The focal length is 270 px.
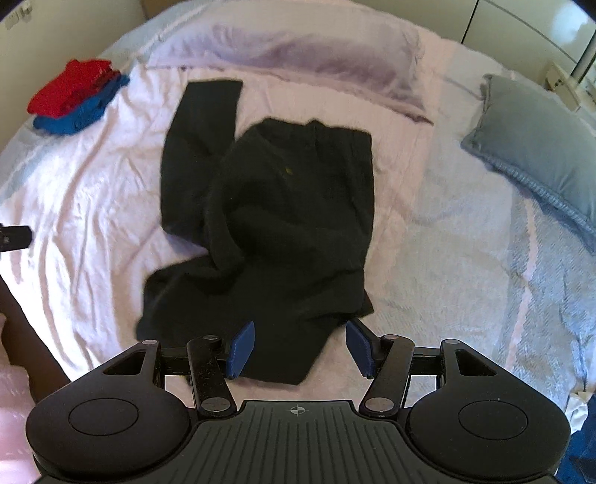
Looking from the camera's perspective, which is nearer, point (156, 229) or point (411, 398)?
point (411, 398)

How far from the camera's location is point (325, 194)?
421mm

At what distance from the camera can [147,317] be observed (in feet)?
1.055

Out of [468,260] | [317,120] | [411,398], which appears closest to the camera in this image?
[411,398]

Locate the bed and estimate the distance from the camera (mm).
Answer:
(465, 261), 392 mm

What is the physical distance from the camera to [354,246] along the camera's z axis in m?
0.359

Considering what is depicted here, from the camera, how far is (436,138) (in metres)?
0.491

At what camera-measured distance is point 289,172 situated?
1.366 ft

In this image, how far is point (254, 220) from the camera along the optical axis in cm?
33.7

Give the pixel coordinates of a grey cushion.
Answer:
(540,149)

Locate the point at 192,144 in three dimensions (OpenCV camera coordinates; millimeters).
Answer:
(-198, -219, 471)

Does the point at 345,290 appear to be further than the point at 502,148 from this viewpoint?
No

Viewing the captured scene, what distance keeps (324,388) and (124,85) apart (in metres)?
0.873

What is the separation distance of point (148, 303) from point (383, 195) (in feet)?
1.326

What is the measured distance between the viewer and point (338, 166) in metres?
0.441

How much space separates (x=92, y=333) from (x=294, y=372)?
0.310 m

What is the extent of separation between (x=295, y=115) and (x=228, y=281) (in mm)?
365

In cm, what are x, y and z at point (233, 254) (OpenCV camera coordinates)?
(-7.6, -0.7, 33.2)

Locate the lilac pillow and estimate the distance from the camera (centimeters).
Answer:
(298, 48), 51.7 centimeters

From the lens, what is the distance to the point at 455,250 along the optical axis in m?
0.401
